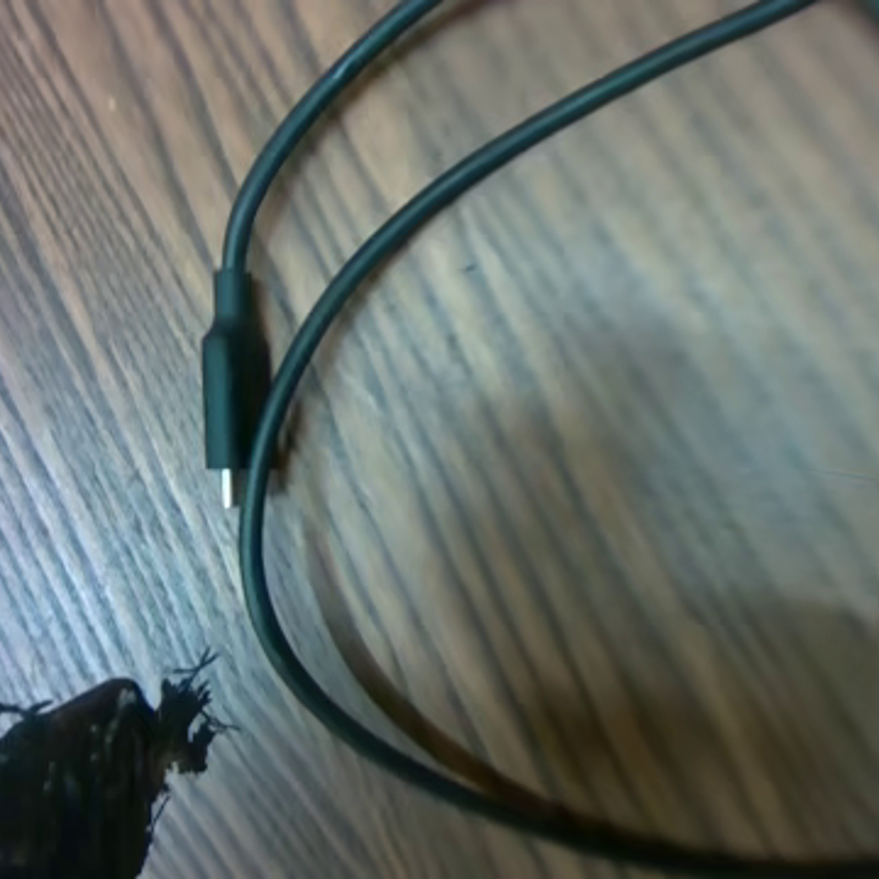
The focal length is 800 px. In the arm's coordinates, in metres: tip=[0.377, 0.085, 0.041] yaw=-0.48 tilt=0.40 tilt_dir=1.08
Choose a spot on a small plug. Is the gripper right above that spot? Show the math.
Small plug: pixel (235, 362)
Spot straight below the gripper: (557, 619)
Gap right in the image ≈ -0.057 m
Gap up in the image ≈ 0.046 m
Image right, in the arm's axes = (cos(yaw), sin(yaw)) = (cos(-0.48), sin(-0.48)) = (0.887, -0.462)
Image up, in the arm's axes = (-sin(yaw), cos(yaw)) = (0.462, 0.887)
Move = gap right * image right + gap up * image up = -0.057 * (0.887, -0.462) + 0.046 * (0.462, 0.887) = (-0.029, 0.067) m
New position = tip + move = (0.377, 0.085) + (-0.029, 0.067) = (0.348, 0.152) m
Length of the move = sqrt((-0.029)^2 + 0.067^2) = 0.073 m
Lined up (within 0.02 m)? 0.073 >= 0.02, so no
